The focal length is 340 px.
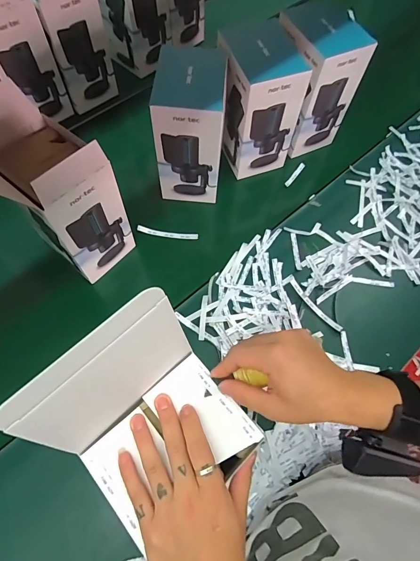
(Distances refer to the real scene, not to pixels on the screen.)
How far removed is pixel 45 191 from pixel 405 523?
516 millimetres

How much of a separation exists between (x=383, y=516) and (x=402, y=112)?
937mm

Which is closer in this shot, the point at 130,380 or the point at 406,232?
the point at 130,380

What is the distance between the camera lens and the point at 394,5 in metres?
1.06

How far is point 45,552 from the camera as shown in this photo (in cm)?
49.7

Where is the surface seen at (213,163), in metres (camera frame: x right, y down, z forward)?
(0.006, -0.214, 0.629)

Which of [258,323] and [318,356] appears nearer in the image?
[318,356]

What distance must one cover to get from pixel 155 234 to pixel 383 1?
1.10 m

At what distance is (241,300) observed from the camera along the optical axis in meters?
0.64

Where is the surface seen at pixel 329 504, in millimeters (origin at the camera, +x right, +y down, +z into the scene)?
(132, 246, 376)

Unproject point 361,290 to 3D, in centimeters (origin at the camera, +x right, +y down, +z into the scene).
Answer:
(29.4, 1.9, 66.2)

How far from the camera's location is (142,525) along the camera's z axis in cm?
29.4

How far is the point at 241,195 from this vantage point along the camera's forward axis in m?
0.84

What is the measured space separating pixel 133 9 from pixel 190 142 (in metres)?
0.39

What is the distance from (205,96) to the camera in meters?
0.53

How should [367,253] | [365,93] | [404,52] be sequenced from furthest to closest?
[365,93], [404,52], [367,253]

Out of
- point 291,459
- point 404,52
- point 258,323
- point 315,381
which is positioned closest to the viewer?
point 315,381

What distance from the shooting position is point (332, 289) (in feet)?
2.15

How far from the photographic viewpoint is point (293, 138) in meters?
0.73

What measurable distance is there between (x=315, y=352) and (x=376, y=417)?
0.244ft

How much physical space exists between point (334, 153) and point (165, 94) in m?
0.75

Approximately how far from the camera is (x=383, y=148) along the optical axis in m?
0.79
